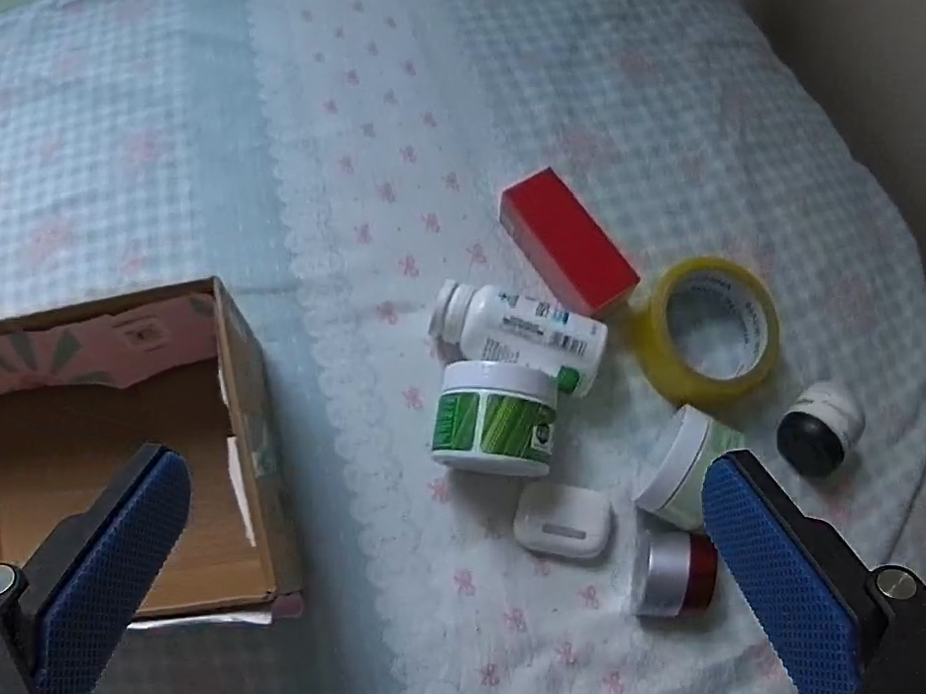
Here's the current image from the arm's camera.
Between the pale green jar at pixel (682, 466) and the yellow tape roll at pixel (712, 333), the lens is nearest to the pale green jar.
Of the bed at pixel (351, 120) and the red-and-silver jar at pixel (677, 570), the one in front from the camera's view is the red-and-silver jar.
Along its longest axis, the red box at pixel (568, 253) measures 4 inches.
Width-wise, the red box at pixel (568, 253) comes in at 2 inches.
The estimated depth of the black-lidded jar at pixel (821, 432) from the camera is 13 inches.
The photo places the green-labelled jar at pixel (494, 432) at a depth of 12 inches.
